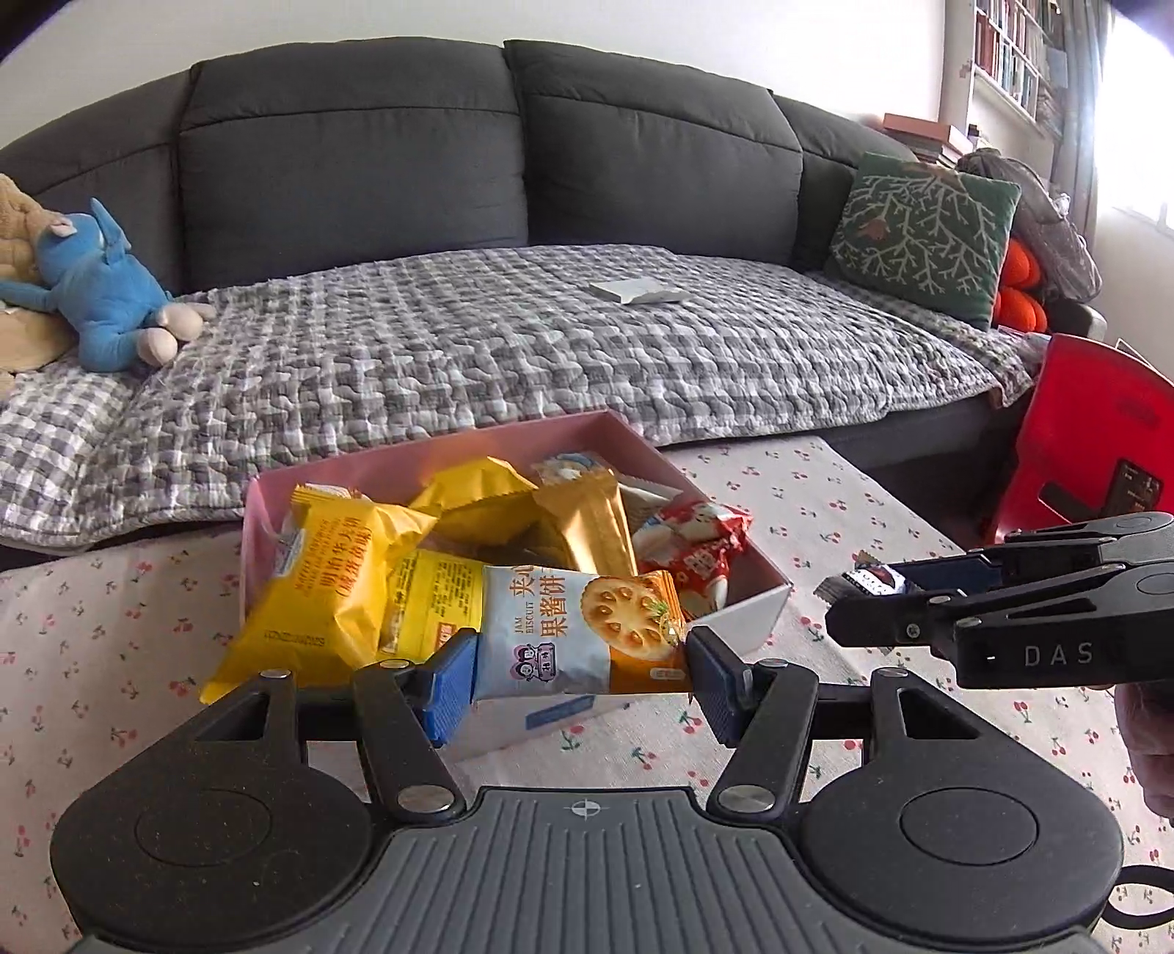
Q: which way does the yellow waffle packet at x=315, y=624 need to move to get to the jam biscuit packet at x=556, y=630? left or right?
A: Right
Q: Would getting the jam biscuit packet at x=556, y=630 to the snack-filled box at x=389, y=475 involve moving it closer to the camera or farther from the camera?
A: Farther
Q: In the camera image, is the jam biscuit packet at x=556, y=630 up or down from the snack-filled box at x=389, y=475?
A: Down
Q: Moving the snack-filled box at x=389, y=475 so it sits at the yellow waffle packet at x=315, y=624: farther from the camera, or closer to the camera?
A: Closer
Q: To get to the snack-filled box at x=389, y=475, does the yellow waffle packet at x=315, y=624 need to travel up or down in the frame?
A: Up
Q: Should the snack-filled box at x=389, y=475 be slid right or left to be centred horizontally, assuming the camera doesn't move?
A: Right
